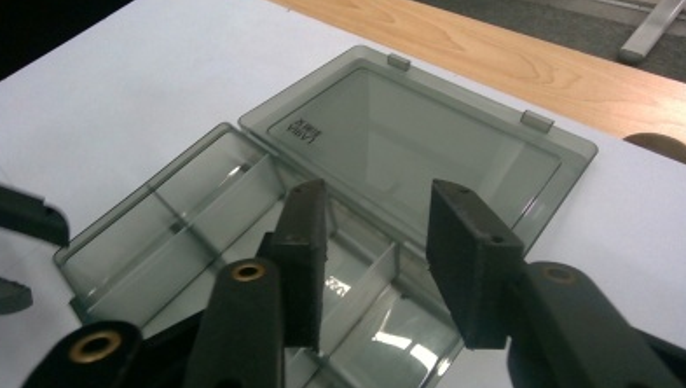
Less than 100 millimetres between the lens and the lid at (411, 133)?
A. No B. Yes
A. No
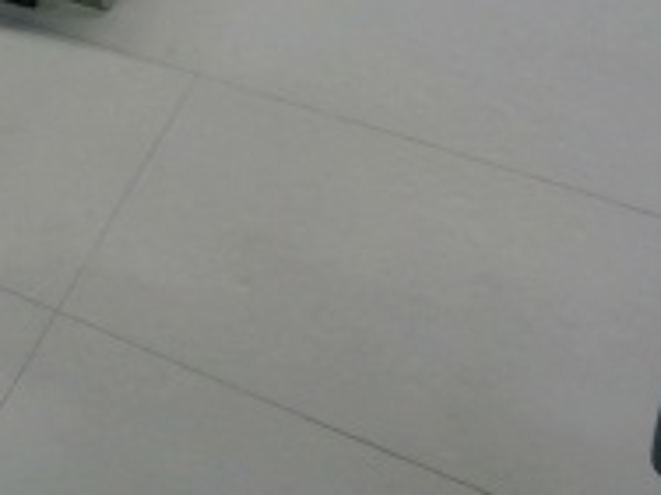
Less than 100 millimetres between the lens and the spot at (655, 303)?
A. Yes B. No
B. No
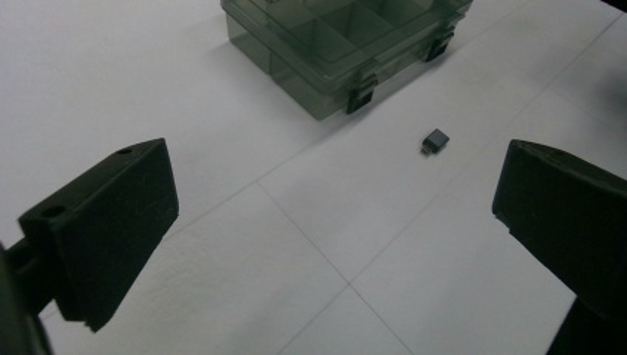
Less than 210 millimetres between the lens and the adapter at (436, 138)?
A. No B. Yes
A. No
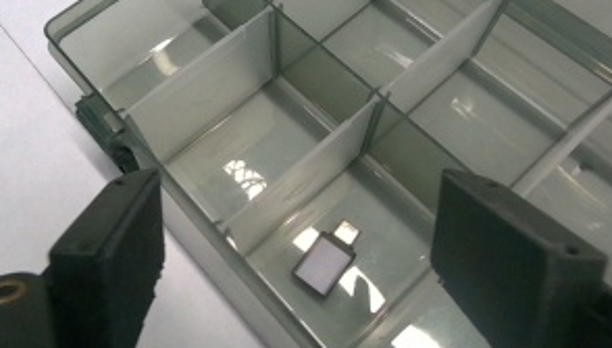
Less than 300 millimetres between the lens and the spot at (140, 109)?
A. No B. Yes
B. Yes
